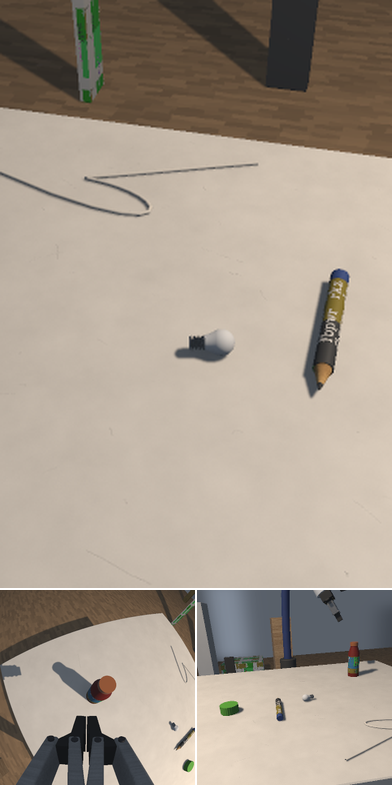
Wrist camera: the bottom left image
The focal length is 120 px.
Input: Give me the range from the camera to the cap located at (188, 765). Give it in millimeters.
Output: Somewhere near 321 mm.
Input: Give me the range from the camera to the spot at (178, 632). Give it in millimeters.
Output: Somewhere near 1535 mm.
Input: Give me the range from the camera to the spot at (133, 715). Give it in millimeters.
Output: Somewhere near 340 mm.
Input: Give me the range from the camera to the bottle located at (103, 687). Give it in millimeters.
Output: Somewhere near 199 mm.
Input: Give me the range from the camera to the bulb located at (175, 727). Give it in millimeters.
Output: Somewhere near 346 mm.
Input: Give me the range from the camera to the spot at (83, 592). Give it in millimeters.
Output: Somewhere near 1319 mm.
